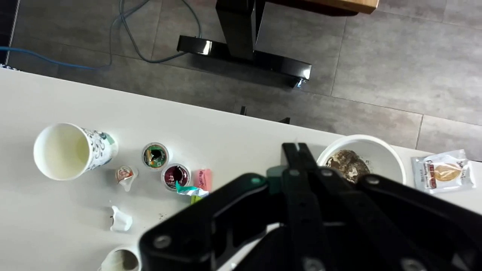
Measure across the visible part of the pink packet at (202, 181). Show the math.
True size ≈ 3.8 cm
Endpoints: (202, 189), (203, 169)
Size in pixels = √((203 − 202)² + (189 − 169)²) = 20 px
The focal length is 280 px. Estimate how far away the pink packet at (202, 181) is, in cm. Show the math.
Distance from the camera = focal length × true size / size in pixels = 280 × 3.8 / 20 = 53.2 cm
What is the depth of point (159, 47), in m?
1.397
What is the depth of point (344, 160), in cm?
51.0
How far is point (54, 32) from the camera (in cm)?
140.3
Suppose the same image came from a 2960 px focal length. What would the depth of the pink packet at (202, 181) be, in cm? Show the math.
Distance from the camera = focal length × true size / size in pixels = 2960 × 3.8 / 20 = 562.4 cm
